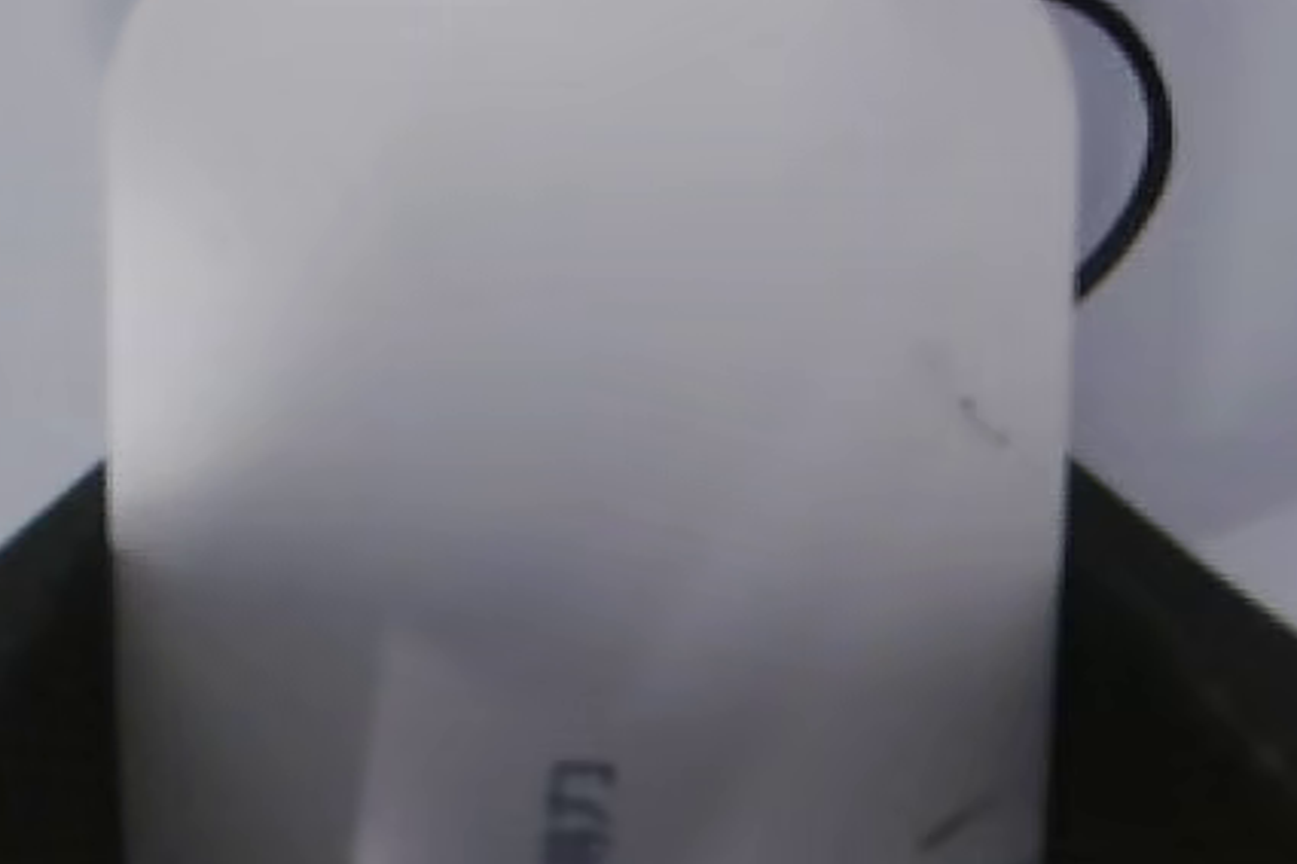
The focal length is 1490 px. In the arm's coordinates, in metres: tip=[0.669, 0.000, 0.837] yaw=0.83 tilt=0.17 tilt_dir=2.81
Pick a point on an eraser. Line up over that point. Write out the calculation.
Eraser: at (587, 334)
Going straight down, the gripper lands at: (578, 529)
Error right in the picture: about 0.002 m
Error up in the picture: about 0.023 m
Picture right, in the arm's axes = (cos(yaw), sin(yaw)) = (cos(0.83), sin(0.83)) = (0.675, 0.738)
Picture up, in the arm's axes = (-sin(yaw), cos(yaw)) = (-0.738, 0.675)
Move = error right * picture right + error up * picture up = 0.002 * (0.675, 0.738) + 0.023 * (-0.738, 0.675) = (-0.016, 0.017) m
Goal = tip + move = (0.669, 0.000) + (-0.016, 0.017) = (0.653, 0.017) m
Distance to move = sqrt((-0.016)^2 + 0.017^2) = 0.023 m
Lined up before moving (within 0.02 m)? 0.023 >= 0.02, so no
